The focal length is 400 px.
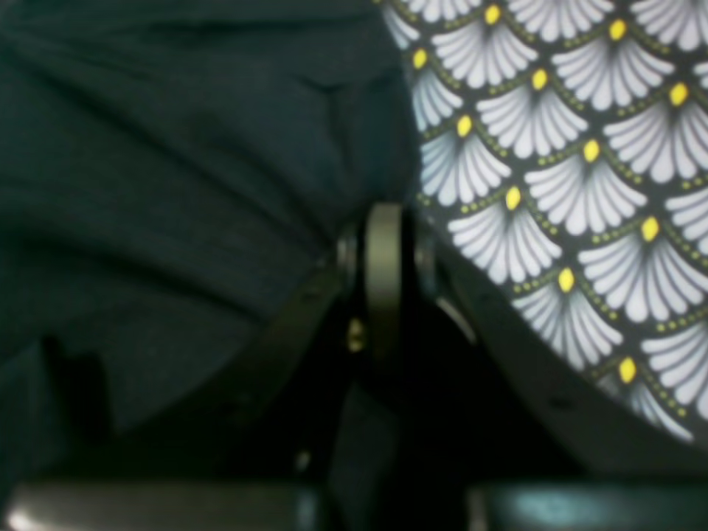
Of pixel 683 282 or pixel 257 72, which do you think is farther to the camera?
pixel 257 72

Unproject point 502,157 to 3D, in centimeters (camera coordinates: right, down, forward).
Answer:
(4.6, -3.3, 12.1)

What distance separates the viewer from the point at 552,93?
119 mm

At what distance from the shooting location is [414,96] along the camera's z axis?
0.428 ft

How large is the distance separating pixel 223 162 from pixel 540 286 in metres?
0.107

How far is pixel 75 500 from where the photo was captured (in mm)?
39

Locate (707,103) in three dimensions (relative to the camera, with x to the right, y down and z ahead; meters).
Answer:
(0.102, -0.047, 0.105)

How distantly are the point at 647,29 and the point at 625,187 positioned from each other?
51 millimetres

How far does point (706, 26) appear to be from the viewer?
0.355 ft

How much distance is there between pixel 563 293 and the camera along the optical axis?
0.359ft

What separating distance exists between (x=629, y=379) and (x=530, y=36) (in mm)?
108

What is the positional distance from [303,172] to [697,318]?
0.394 ft

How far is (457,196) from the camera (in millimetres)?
122

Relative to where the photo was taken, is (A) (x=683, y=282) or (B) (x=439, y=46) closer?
(A) (x=683, y=282)

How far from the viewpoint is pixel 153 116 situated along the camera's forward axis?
0.146 metres

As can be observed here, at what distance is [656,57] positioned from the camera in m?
0.111

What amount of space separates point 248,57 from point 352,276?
0.317ft

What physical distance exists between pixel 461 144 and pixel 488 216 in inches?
0.99

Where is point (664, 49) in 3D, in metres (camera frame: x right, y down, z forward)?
(0.093, -0.065, 0.110)

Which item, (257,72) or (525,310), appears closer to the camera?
(525,310)

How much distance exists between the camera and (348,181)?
0.125 metres
